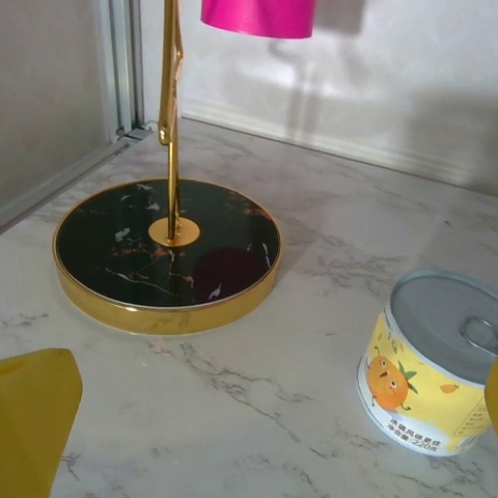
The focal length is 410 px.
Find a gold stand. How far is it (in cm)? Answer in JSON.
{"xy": [168, 254], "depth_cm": 26.7}
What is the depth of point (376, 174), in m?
0.46
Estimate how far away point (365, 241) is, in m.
0.35
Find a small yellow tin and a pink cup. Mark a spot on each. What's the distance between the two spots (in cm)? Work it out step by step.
Small yellow tin: pixel (447, 378), depth ~ 17.3 cm
Pink cup: pixel (259, 16), depth ~ 26.8 cm
Gap in the image plane ~ 22.6 cm
Depth gap = 26.8 - 17.3 = 9.5 cm
Distance = sqrt(gap in the image plane**2 + depth gap**2) = sqrt(22.6**2 + 9.5**2) = 24.5 cm
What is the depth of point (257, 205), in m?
0.33
